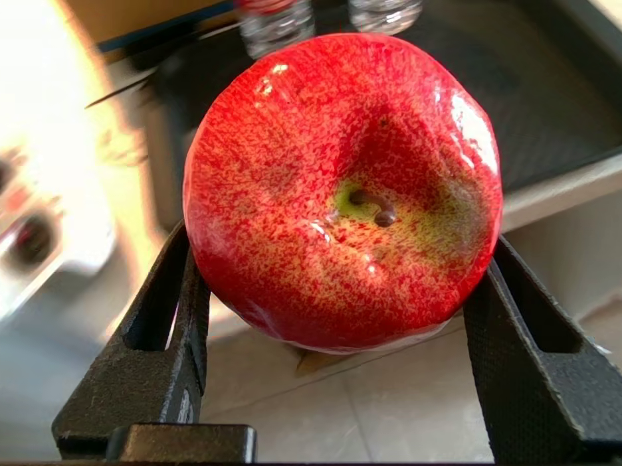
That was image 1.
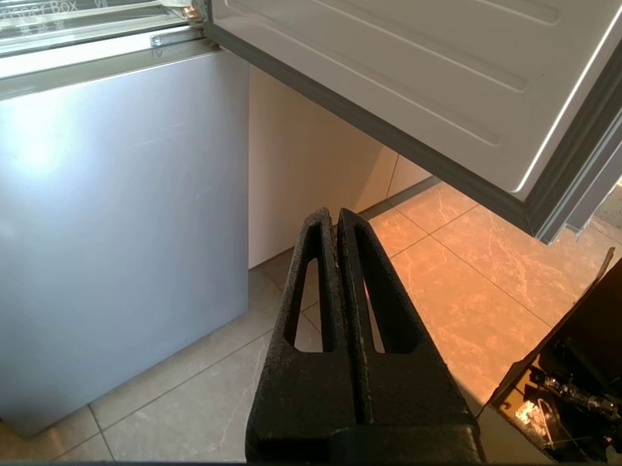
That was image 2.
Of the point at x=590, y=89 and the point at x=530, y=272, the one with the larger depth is the point at x=530, y=272.
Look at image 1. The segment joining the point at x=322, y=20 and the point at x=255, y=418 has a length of 938 millimeters.
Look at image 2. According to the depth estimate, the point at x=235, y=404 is 1057 millimeters from the camera.
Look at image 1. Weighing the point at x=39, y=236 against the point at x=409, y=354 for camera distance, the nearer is the point at x=39, y=236.
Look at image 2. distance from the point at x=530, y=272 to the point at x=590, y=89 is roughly 1273 millimeters
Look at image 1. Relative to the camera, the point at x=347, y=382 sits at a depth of 1105 millimeters.
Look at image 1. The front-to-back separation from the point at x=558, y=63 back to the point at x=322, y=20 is 66 millimeters.
